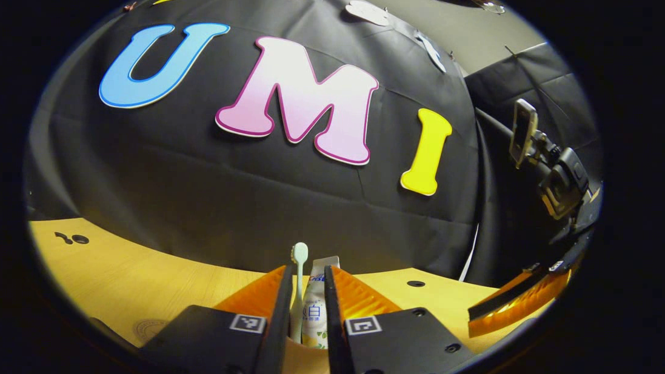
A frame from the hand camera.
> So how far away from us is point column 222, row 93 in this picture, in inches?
11.4 in
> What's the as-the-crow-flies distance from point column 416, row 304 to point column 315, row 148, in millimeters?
451 mm
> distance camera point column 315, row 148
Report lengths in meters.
0.390 m
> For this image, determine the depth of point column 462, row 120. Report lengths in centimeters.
70.8 cm
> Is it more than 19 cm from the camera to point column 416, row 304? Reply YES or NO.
YES
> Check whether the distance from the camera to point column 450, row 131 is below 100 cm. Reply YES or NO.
YES
